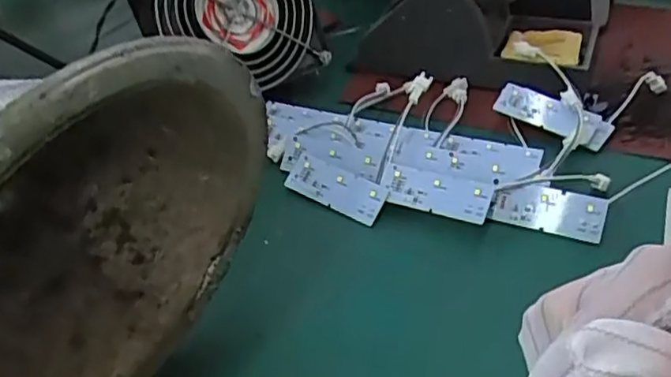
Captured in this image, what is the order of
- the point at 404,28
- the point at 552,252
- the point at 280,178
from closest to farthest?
the point at 552,252
the point at 280,178
the point at 404,28

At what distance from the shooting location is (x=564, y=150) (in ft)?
1.245

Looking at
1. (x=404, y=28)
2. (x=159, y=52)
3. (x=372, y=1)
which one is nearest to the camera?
(x=159, y=52)

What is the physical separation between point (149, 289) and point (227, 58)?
12.6 cm

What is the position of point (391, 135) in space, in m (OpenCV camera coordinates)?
(0.037, -0.035, 0.416)

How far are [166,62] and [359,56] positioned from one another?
1.079 feet

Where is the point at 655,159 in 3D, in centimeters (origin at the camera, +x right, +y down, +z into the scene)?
(19.9, -1.8, 39.3)

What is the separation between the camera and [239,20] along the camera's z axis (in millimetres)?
450

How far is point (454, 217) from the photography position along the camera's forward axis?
35.0cm

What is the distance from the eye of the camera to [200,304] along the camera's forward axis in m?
0.299

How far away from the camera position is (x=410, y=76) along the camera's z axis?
49.2cm

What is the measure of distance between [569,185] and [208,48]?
8.95 inches

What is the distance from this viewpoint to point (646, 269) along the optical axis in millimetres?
167

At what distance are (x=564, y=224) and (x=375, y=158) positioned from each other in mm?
117

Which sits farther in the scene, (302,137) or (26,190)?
(302,137)

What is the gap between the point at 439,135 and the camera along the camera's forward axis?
1.344 feet

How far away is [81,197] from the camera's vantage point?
28.7cm

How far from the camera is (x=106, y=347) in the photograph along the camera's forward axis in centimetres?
28.1

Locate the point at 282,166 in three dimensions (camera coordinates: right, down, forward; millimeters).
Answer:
(-35, -15, 414)

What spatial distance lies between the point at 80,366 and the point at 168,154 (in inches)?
3.87

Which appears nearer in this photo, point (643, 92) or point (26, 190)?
point (26, 190)

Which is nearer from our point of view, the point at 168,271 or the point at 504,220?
the point at 168,271

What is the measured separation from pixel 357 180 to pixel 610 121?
0.579 feet
